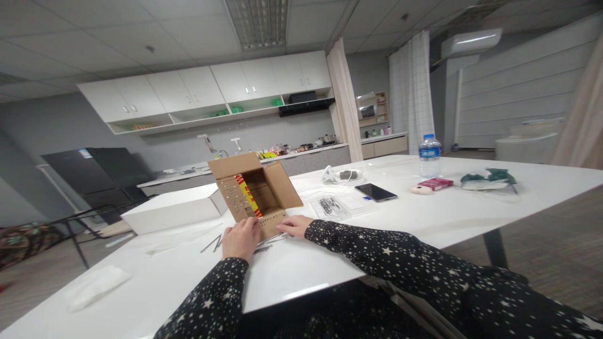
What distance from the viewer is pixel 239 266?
30.2 cm

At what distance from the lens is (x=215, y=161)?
460 millimetres

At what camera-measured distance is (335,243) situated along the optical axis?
316 millimetres

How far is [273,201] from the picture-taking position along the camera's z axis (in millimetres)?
636

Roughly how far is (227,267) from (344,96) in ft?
8.28

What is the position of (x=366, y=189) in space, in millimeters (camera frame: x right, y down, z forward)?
(272, 98, 618)

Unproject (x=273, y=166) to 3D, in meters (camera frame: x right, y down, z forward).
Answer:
(-0.086, -0.021, 0.465)

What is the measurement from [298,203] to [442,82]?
12.698ft

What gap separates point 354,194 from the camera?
593 millimetres

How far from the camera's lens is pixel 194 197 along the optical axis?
655 mm

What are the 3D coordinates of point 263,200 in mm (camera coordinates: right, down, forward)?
(-159, 164, 626)

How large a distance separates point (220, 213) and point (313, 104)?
2.45 metres

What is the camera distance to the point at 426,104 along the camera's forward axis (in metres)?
2.31

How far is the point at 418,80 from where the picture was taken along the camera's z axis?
2197 mm

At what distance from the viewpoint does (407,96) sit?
2523 mm

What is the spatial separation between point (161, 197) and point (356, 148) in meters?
2.29

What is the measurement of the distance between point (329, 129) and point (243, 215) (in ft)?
8.97
